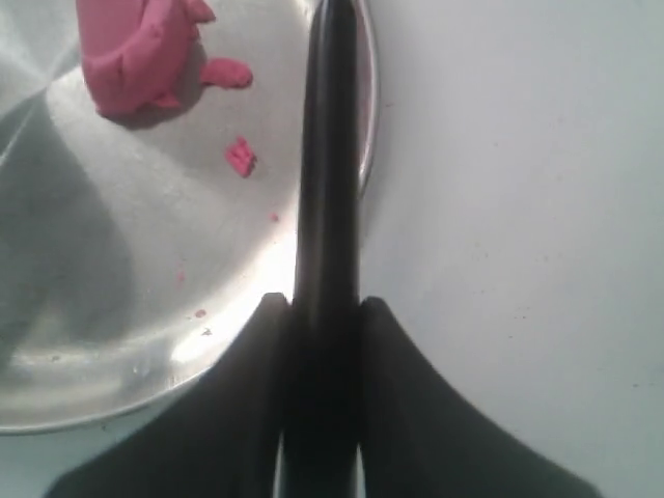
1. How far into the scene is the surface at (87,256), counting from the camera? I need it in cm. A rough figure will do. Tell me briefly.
Seen from the camera, the surface at (87,256) lies at a depth of 20cm.
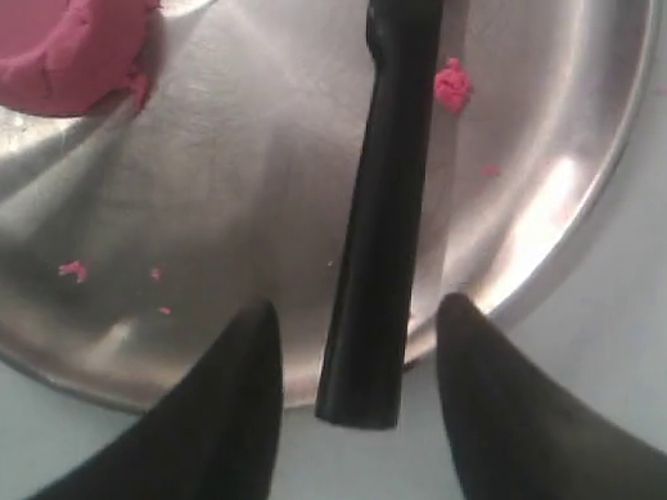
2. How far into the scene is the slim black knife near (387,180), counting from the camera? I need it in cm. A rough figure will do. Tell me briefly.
Seen from the camera, the slim black knife near (387,180) lies at a depth of 15cm.
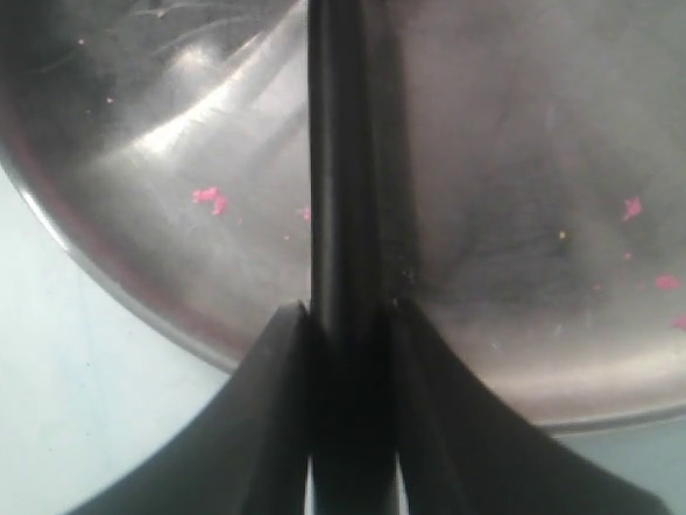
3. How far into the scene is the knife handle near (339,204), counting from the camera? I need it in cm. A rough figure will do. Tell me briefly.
Seen from the camera, the knife handle near (339,204) lies at a depth of 11cm.
